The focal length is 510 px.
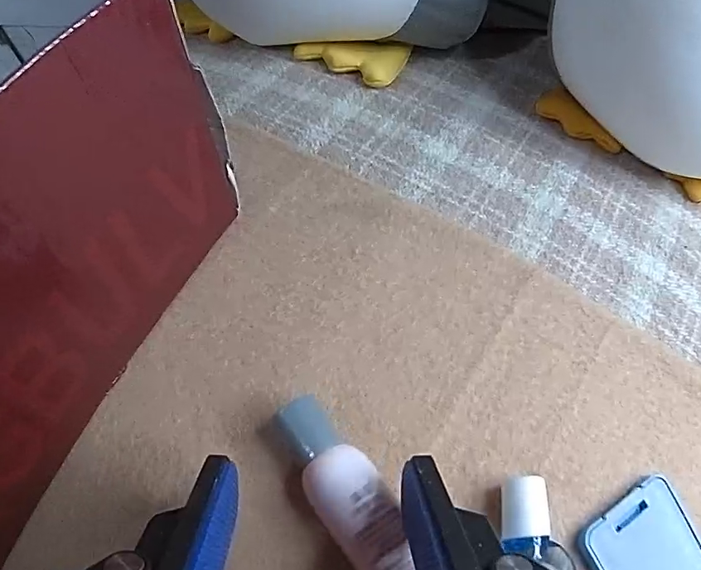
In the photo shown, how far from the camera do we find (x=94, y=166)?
0.368ft

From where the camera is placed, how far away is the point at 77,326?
0.128 m

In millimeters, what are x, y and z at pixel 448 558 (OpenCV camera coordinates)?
(17, 45, 76)

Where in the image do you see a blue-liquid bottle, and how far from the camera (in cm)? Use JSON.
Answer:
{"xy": [527, 522], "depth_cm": 12.0}

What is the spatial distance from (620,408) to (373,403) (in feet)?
0.271

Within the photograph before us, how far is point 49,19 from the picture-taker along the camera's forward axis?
0.129 meters

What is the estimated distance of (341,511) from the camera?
12.0 centimetres

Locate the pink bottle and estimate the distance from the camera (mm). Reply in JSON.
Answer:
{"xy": [357, 522], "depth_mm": 118}

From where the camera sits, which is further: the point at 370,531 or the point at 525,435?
the point at 525,435

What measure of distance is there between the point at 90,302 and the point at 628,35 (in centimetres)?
20.3

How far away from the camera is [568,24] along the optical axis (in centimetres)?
17.7

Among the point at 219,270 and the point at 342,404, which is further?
the point at 219,270

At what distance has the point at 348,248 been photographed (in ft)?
0.592

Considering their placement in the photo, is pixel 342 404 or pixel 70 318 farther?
pixel 342 404

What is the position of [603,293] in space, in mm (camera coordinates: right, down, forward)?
(93, 1, 173)

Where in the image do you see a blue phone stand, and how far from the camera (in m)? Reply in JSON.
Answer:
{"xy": [659, 563], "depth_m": 0.117}

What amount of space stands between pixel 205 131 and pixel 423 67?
0.135 m

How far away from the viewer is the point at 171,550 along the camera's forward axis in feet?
0.247

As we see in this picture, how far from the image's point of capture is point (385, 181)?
19.8 cm

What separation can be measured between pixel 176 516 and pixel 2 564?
0.322 ft
